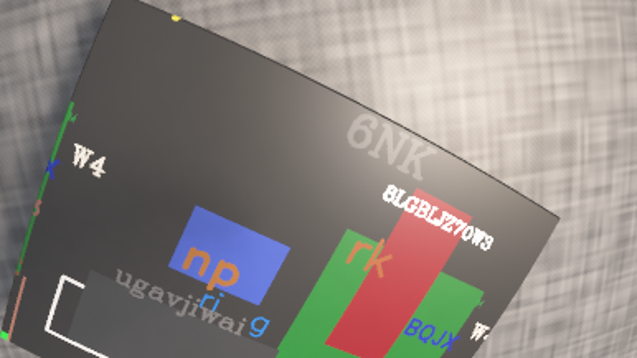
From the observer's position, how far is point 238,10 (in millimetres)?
196

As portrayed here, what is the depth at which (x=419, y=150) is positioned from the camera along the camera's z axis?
0.181 m

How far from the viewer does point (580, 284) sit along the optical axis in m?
0.254

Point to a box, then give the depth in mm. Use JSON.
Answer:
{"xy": [259, 248], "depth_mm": 183}

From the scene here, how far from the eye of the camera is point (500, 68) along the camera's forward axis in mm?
216

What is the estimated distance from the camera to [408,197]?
185 mm

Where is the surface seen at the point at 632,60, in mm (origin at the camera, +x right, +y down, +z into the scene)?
(176, -65, 224)

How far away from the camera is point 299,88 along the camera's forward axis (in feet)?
0.557

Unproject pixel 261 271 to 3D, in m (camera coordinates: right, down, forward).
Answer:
(-0.022, 0.036, 0.185)

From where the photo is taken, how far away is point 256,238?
181mm

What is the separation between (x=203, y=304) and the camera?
18.6 centimetres
